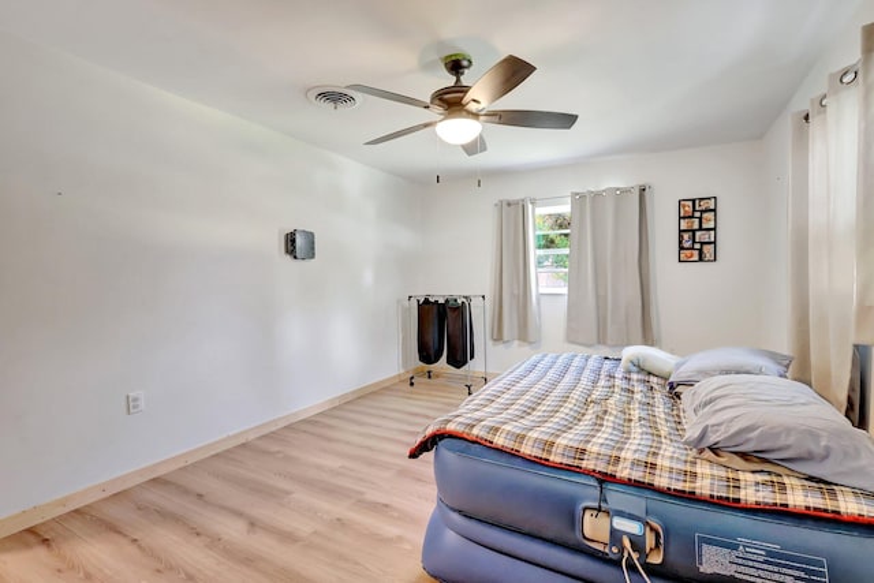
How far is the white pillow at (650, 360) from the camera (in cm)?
253.5
